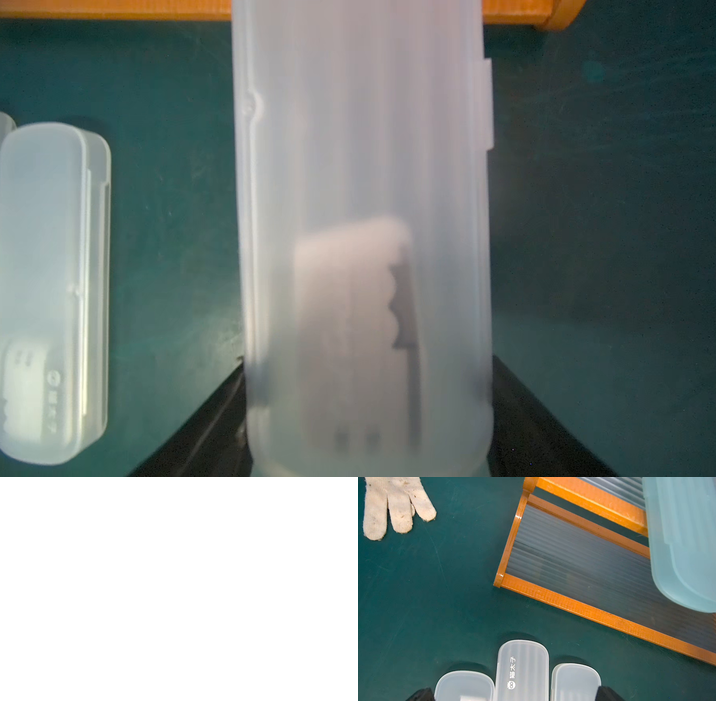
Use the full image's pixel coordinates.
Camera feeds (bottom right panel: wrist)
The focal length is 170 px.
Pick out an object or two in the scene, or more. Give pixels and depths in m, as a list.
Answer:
- white glove [391,483]: 0.245 m

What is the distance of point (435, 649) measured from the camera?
20.9 centimetres

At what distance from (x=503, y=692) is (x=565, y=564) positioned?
0.21 meters

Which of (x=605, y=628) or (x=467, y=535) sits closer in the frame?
(x=467, y=535)

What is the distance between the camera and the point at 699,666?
0.36m

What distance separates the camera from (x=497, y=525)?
30.1cm

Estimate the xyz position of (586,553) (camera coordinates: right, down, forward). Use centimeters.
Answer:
(8.9, -6.1, 33.6)

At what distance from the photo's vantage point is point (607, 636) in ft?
1.02

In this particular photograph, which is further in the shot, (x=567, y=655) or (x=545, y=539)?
(x=545, y=539)

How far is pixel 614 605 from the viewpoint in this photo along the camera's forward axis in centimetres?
32.2

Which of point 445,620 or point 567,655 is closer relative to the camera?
point 445,620

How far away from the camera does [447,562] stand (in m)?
0.25

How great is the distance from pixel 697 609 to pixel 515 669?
0.630ft

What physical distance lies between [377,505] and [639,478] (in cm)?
35.3

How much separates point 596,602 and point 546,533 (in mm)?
144

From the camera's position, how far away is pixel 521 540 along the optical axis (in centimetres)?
29.5

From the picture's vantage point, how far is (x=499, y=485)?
331mm

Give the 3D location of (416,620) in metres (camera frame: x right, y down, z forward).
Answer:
(-0.166, 0.041, 0.211)
